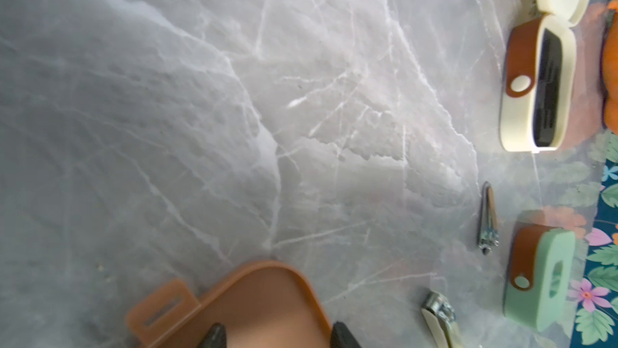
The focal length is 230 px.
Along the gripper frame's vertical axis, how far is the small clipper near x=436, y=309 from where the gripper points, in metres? 0.059 metres down
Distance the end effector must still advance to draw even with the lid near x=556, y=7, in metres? 0.190 metres
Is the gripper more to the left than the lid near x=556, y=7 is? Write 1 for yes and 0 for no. 1
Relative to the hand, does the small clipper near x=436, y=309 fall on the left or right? right
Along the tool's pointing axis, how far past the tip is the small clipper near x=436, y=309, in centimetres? 6.1 centimetres
